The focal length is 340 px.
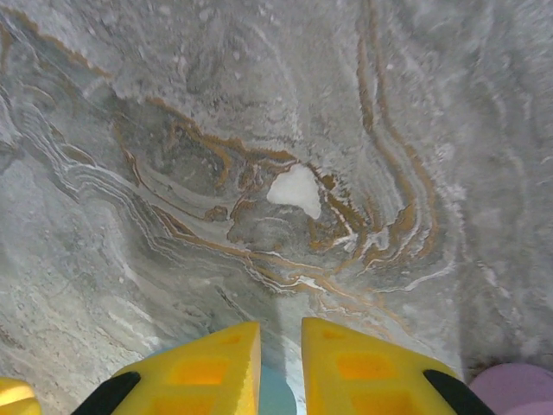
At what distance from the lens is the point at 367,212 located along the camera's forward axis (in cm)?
12.5

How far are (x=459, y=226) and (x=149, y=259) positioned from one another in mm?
124

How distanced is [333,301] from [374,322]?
1.8cm

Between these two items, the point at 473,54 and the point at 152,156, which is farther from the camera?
the point at 152,156

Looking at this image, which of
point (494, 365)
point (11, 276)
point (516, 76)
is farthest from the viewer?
point (11, 276)

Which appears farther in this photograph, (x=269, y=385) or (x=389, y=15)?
(x=269, y=385)

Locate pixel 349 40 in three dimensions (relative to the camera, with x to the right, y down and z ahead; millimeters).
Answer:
(24, -57, 114)

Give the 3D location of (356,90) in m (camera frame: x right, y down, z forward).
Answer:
(0.027, -0.041, 0.117)

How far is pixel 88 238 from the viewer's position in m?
0.150

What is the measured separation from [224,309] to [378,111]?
10.1 centimetres

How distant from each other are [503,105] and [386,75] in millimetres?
39

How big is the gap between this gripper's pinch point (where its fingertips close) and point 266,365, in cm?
6.3

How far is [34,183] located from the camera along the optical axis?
0.149 metres

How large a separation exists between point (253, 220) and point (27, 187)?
10.5 cm

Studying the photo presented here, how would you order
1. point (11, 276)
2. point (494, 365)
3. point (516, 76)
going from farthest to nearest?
point (11, 276) → point (494, 365) → point (516, 76)

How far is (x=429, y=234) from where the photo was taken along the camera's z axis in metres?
0.123

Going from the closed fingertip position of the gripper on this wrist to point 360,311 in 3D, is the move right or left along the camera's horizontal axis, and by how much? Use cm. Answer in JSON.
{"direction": "right", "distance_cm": 3.2}

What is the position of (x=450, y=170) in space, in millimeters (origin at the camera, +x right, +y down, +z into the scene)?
(60, -13, 117)

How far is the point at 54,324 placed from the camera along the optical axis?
16.3cm

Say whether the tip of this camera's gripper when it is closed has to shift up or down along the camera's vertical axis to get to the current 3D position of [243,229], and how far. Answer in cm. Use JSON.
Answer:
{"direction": "up", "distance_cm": 2.7}

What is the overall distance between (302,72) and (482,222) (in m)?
0.083

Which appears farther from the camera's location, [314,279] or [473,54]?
[314,279]

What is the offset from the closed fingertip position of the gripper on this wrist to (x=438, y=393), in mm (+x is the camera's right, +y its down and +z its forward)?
(26, -4, -37)

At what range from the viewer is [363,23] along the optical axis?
113 millimetres

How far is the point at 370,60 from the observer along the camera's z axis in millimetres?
115

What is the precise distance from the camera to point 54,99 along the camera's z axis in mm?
138

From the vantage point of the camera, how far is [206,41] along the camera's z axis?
123 mm
